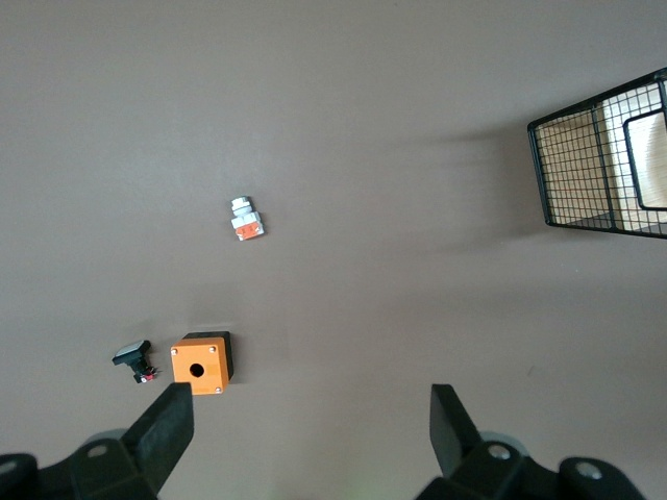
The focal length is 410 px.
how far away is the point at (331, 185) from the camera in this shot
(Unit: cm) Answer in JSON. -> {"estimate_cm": 61.8}
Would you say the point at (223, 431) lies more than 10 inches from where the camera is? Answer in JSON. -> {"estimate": true}
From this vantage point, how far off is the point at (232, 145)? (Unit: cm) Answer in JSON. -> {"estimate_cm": 61.2}
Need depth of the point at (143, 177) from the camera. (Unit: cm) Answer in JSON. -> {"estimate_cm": 62.2}
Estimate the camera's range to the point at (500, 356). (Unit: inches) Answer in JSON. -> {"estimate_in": 25.6}
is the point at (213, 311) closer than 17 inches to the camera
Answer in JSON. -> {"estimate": false}
